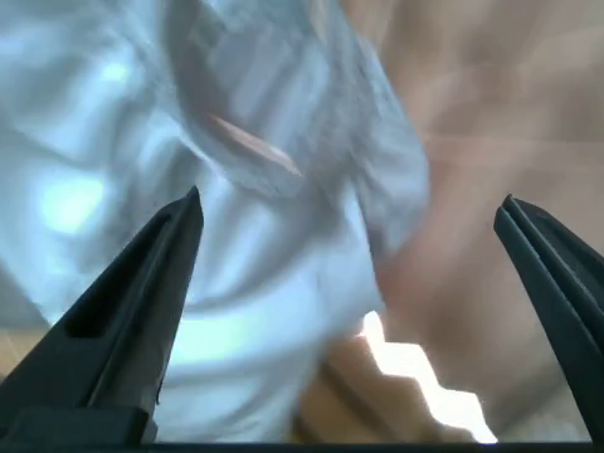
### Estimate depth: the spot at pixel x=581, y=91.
approx. 58.3 centimetres

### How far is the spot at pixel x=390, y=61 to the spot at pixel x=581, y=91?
approx. 32.7 centimetres

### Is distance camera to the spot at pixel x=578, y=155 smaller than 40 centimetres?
no

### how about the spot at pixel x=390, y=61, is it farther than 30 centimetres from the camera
yes

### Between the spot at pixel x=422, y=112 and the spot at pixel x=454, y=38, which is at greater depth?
the spot at pixel x=422, y=112

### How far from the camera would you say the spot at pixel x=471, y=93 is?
approx. 68.7 centimetres

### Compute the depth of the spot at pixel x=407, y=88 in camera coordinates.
approx. 76.3 centimetres

